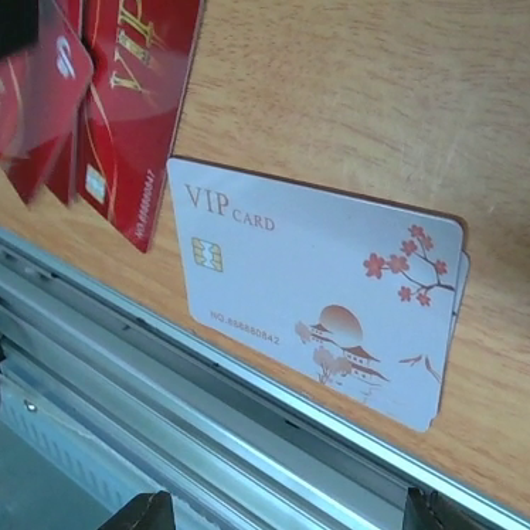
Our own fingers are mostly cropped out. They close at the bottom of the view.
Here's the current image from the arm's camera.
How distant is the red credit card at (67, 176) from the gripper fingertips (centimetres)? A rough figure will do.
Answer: About 15 cm
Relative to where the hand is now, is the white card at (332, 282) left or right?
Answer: Right
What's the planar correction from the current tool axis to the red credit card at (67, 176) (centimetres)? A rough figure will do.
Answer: Left: 8 cm and up: 4 cm
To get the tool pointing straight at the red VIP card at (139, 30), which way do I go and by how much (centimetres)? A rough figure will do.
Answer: Left: 4 cm and up: 8 cm
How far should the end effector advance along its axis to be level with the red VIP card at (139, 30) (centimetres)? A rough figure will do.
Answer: About 8 cm
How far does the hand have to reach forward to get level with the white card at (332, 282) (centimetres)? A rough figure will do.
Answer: About 6 cm
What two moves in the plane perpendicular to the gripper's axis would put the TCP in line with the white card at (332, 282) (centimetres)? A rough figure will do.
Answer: Right: 1 cm and up: 2 cm
